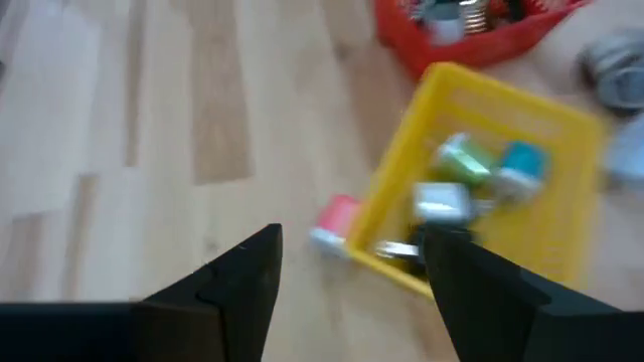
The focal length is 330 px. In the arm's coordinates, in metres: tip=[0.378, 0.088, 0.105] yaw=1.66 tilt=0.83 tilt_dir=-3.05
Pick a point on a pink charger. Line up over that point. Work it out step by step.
Pink charger: at (334, 223)
Going straight down, the gripper lands at: (337, 294)
Offset right in the image ≈ -0.003 m
Offset up in the image ≈ 0.039 m
Image right, in the arm's axes = (cos(yaw), sin(yaw)) = (cos(1.66), sin(1.66)) = (-0.089, 0.996)
Image up, in the arm's axes = (-sin(yaw), cos(yaw)) = (-0.996, -0.089)
Move = offset right × image right + offset up × image up = -0.003 × (-0.089, 0.996) + 0.039 × (-0.996, -0.089) = (-0.039, -0.006) m
New position = tip + move = (0.378, 0.088) + (-0.039, -0.006) = (0.339, 0.082) m
Distance to move = √((-0.039)² + (-0.006)²) = 0.039 m
Lined up before moving (within 0.02 m)? 0.039 ≥ 0.02, so no
